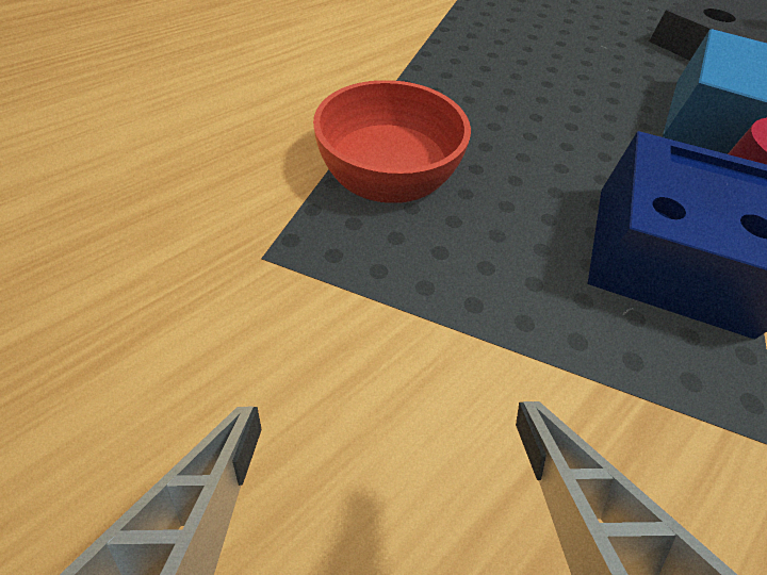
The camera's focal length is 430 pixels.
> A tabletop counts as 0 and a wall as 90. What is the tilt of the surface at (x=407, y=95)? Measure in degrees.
83°
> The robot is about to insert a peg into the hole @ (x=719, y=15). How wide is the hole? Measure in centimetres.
2.3 centimetres
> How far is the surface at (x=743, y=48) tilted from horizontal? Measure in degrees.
0°
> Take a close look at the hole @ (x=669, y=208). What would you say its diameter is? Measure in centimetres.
1.3 centimetres
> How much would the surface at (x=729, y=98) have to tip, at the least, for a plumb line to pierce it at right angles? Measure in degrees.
90°
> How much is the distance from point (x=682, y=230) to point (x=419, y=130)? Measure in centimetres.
14.2 centimetres
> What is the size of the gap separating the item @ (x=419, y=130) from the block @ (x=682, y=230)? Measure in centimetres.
7.2 centimetres
